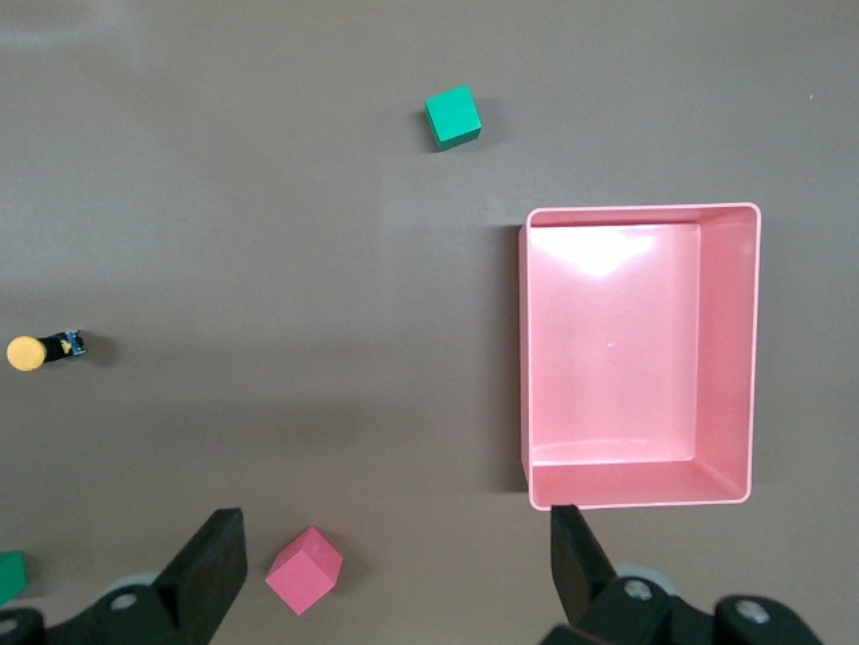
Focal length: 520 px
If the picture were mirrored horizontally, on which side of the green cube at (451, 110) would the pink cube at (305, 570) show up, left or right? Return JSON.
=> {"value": "right"}
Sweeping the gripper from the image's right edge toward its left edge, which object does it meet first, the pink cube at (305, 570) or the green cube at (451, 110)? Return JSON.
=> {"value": "the green cube"}
